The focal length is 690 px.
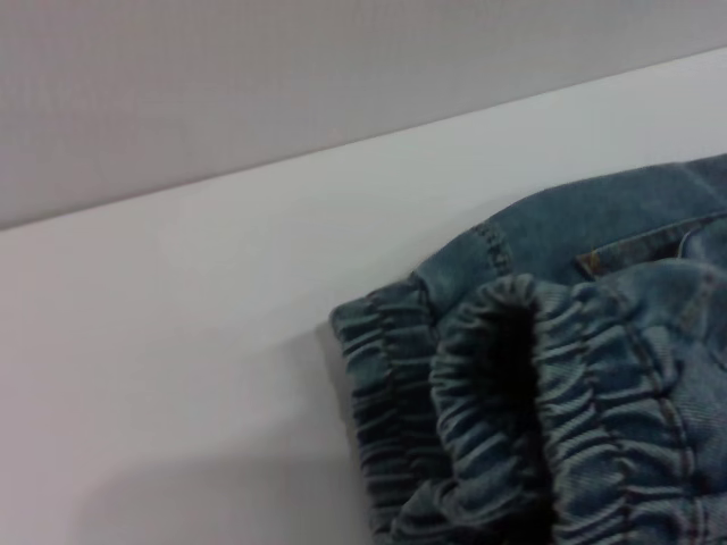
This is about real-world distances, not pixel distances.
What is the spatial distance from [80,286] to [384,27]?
203mm

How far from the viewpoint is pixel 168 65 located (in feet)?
1.08

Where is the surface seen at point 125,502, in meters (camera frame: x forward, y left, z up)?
(0.279, 0.092, -0.091)

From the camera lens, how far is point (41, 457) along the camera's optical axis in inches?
11.22

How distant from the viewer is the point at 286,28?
1.121 feet

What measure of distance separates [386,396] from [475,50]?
0.733ft

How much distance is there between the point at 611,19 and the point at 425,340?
26.5 centimetres

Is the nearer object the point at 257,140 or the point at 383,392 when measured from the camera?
the point at 383,392

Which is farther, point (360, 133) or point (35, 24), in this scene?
point (360, 133)

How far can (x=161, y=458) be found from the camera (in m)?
0.29

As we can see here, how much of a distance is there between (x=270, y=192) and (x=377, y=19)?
10.7 centimetres

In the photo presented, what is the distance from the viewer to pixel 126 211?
0.36 m

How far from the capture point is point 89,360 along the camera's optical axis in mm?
312

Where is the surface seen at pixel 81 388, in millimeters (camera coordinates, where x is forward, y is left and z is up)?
(303, 120, -49)

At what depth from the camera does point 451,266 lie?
33.8 centimetres

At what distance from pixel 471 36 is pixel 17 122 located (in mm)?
245

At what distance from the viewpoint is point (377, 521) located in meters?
0.28

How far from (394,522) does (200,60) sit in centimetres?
22.8

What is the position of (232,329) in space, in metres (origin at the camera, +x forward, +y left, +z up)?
(0.330, 0.060, -0.026)

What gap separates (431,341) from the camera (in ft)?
1.01

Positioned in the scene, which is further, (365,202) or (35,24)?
(365,202)
